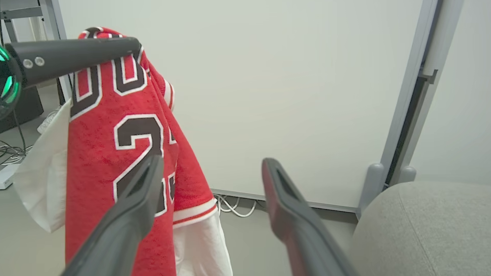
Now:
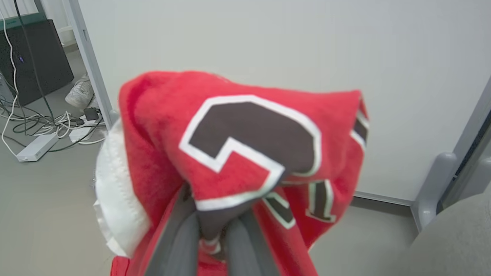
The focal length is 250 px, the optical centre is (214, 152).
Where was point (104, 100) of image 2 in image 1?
hidden
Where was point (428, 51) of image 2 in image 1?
[350, 84]
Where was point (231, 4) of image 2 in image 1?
[201, 47]
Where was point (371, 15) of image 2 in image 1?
[307, 58]
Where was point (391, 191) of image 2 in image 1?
[339, 199]
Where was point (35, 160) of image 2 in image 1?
[3, 188]
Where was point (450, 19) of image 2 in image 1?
[363, 60]
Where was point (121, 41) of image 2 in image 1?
hidden
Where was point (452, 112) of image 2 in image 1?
[374, 130]
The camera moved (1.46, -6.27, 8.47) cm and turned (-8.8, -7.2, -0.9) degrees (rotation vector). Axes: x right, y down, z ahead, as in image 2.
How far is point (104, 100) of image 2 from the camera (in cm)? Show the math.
Match in image 1: hidden, so can't triangulate
Estimated depth ≈ 84.8 cm
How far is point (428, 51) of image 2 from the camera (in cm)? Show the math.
Match in image 1: (350, 84)
Lens distortion: too large to triangulate
Estimated depth ≈ 44.6 cm
